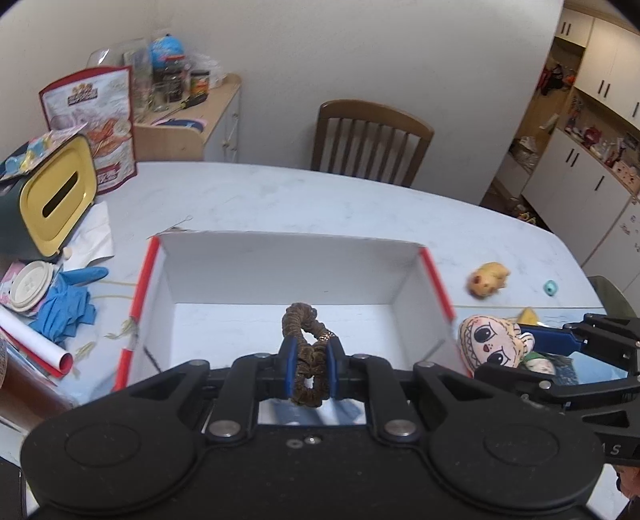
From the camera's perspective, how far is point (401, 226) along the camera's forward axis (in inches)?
19.82

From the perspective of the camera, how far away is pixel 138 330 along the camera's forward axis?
0.194 metres

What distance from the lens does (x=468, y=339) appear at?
0.548 feet

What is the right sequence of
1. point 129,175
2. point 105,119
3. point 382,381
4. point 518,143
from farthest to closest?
point 518,143 → point 129,175 → point 105,119 → point 382,381

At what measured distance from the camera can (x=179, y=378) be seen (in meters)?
0.083

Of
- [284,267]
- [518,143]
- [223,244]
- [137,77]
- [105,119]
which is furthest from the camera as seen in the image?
[518,143]

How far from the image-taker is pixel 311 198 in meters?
0.506

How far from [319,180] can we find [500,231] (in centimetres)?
42.1

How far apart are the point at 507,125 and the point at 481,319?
1403 millimetres

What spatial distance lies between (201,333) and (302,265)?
0.436 ft

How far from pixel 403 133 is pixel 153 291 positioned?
1.095 metres

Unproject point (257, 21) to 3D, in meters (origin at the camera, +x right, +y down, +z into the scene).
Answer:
(-0.195, -0.865, 0.736)

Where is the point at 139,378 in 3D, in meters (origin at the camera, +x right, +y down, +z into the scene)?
(-0.131, 0.079, 0.186)

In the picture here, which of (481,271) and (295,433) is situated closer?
(295,433)

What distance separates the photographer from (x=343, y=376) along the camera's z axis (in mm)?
102

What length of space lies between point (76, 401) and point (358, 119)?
1.095m

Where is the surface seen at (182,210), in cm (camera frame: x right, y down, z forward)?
(-20.8, -9.9, 43.2)

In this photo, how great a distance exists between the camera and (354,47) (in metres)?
0.841

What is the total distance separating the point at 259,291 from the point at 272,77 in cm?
94.5

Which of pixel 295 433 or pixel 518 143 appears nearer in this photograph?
pixel 295 433

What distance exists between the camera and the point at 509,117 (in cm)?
102.4

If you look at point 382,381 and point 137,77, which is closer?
point 382,381

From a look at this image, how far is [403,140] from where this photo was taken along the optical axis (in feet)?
3.412
